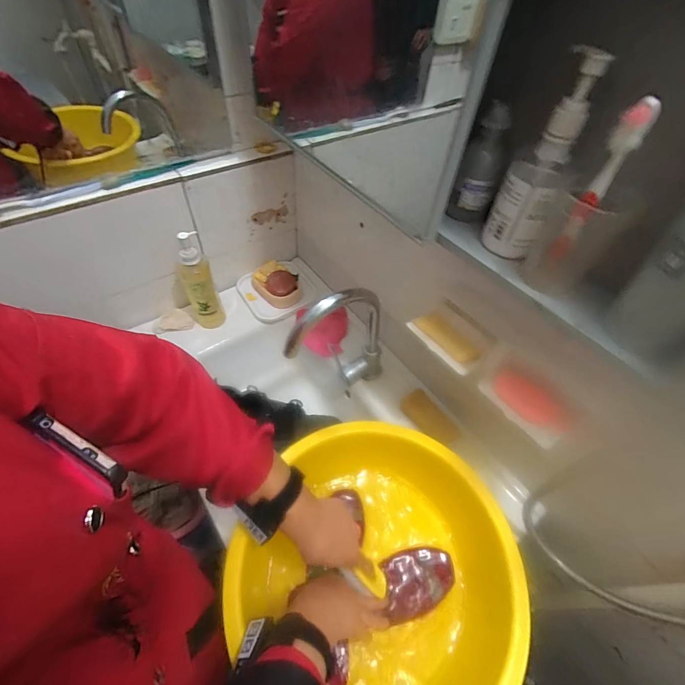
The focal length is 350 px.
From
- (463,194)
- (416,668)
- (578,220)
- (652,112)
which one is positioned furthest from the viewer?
(416,668)

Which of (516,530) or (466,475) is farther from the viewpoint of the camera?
(516,530)

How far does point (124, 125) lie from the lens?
1144 mm

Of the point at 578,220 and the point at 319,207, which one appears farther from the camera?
the point at 319,207

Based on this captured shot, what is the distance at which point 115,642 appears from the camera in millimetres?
221

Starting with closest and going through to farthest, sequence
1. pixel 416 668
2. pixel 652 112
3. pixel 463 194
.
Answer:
pixel 652 112, pixel 463 194, pixel 416 668

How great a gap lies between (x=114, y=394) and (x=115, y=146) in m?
1.209

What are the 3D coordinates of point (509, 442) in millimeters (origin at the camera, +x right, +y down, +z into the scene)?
(297, 177, 623)

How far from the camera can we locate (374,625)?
0.491 m

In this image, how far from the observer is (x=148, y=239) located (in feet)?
2.086

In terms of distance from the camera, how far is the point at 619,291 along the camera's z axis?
323 millimetres

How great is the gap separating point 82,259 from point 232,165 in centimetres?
32.4

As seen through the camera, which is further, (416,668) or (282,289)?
(282,289)

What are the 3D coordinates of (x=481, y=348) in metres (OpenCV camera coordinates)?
(0.202, 0.007, 0.507)

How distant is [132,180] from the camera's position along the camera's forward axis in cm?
62.9

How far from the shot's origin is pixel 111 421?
11.21 inches

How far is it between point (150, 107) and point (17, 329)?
4.073ft

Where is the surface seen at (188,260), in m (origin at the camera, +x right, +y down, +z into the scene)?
(-0.300, -0.161, 0.679)

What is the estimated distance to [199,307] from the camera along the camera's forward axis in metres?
0.764

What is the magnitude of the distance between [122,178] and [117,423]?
0.533 m

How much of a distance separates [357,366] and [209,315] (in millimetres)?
354

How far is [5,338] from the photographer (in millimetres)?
217

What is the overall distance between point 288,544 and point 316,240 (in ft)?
2.319
